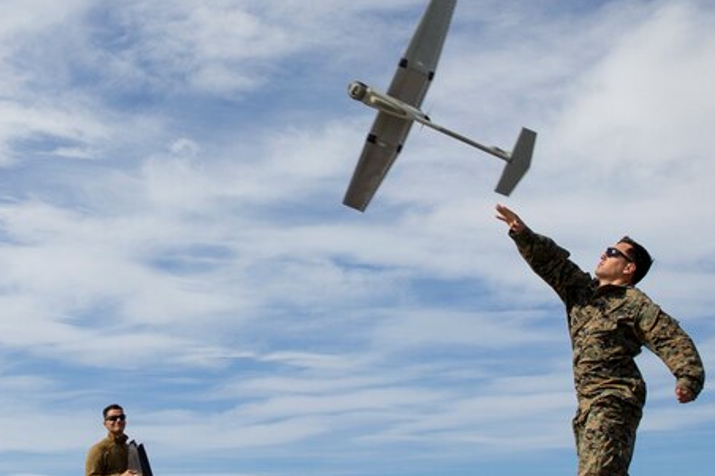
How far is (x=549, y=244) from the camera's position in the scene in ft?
32.3

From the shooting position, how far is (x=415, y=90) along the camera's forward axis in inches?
1012

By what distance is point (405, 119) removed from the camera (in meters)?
25.6

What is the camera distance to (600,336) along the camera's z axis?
964 centimetres

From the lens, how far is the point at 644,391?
9.59 meters

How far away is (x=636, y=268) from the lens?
9.97 meters

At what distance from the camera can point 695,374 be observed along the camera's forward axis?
9.27 metres
